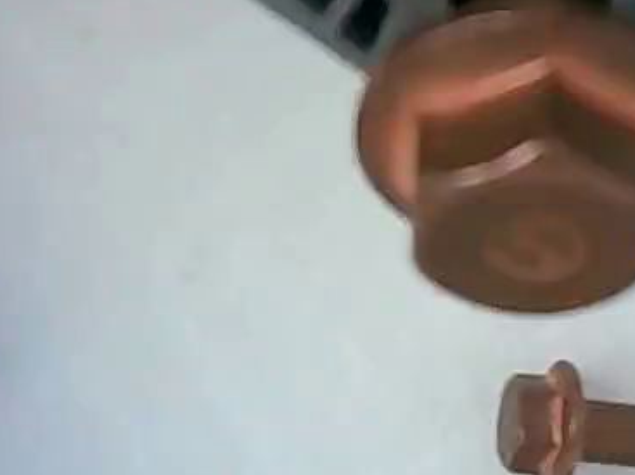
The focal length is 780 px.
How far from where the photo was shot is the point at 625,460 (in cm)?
22.4

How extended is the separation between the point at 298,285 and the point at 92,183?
89 millimetres

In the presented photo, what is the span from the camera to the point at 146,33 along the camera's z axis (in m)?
0.295

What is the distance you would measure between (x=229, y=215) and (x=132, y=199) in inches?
1.52

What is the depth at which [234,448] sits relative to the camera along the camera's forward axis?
11.19 inches

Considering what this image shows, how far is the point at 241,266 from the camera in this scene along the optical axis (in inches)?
11.27

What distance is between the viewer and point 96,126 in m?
0.299

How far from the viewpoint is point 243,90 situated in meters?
0.288

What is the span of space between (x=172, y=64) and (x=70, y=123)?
4.6cm

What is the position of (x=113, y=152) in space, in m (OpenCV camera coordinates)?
(-0.077, -0.032, 0.298)

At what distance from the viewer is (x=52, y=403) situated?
299 millimetres

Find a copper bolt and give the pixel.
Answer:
(532, 173)

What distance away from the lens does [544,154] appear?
63 millimetres

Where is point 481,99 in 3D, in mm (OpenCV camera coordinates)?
(14, -12, 68)
